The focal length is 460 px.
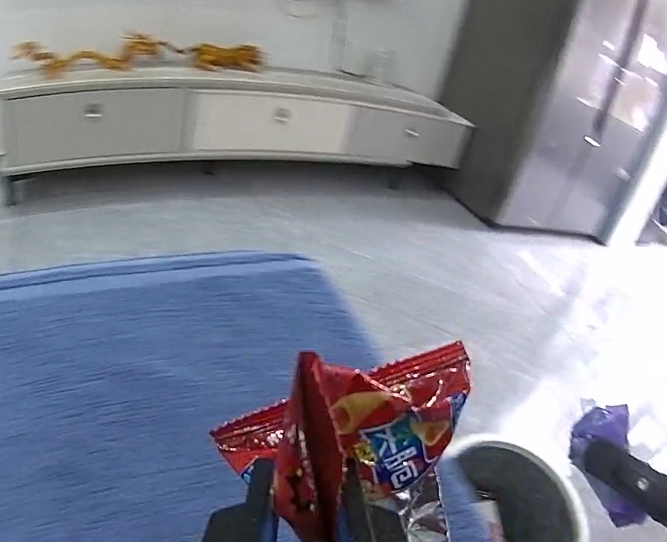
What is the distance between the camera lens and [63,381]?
0.251 metres

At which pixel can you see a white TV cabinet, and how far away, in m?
(231, 125), 1.494 m

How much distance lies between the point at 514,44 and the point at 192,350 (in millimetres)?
1913

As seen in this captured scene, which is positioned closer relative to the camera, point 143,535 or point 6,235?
point 143,535

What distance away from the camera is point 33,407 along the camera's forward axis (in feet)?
0.750

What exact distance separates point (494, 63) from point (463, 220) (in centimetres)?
73.2

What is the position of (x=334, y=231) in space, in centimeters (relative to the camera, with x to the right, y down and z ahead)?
(0.6, -13.4, 154.1)

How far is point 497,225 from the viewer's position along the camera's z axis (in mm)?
2009

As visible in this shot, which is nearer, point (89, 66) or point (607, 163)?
point (89, 66)

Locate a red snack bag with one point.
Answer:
[364,437]

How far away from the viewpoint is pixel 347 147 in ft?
5.762

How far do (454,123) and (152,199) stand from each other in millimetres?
1284

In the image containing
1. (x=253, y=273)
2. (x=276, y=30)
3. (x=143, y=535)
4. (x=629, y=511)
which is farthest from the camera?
(x=276, y=30)

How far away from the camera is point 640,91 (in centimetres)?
173.1

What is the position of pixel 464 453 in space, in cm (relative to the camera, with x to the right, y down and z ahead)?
(17.6, 23.4, 54.7)

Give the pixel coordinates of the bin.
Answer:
(549, 520)

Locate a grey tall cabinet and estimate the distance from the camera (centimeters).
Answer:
(572, 73), 152.6 centimeters

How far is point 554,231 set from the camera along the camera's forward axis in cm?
216.6

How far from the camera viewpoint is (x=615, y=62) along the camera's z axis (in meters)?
1.568

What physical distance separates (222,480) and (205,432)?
3.5cm

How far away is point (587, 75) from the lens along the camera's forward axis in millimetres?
1561
